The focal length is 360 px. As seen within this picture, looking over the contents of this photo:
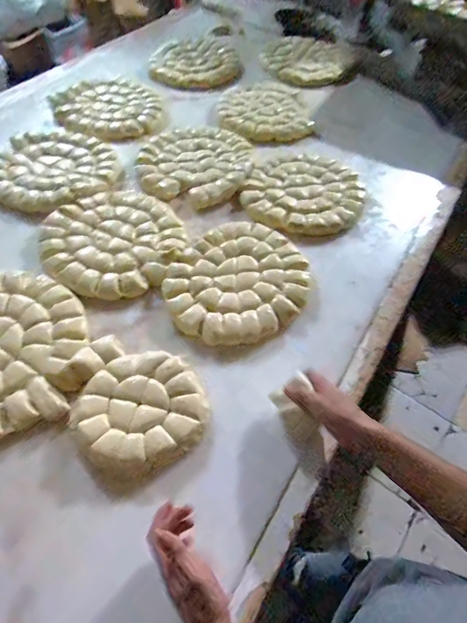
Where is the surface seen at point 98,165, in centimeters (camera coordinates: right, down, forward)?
(-30.9, -33.5, 83.3)

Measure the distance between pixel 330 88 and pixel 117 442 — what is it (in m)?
1.179

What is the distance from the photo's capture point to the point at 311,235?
0.749 m

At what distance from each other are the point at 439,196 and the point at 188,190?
58.8cm

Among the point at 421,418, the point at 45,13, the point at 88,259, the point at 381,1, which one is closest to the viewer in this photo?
the point at 88,259

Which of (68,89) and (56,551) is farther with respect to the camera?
(68,89)

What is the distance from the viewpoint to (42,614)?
40.9 cm

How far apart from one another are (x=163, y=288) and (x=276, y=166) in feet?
1.406

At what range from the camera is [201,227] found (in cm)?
72.9

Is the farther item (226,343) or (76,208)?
(76,208)

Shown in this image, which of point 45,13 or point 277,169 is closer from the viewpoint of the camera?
point 277,169

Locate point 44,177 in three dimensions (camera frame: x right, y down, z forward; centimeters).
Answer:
(-41.3, -29.3, 79.5)

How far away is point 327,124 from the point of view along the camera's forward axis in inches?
49.02

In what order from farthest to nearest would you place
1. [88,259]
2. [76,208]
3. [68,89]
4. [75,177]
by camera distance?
[68,89] > [75,177] > [76,208] > [88,259]

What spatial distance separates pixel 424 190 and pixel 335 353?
21.48 inches

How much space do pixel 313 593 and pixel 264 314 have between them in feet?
1.254

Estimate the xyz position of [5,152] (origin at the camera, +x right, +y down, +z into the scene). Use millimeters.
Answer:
(-522, -364, 830)

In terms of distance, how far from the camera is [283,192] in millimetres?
803

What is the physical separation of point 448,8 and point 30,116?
3.859 ft

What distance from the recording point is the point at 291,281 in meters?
0.660

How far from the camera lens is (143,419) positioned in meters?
0.512

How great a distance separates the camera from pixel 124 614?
43.4 centimetres

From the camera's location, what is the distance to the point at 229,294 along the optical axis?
0.645m
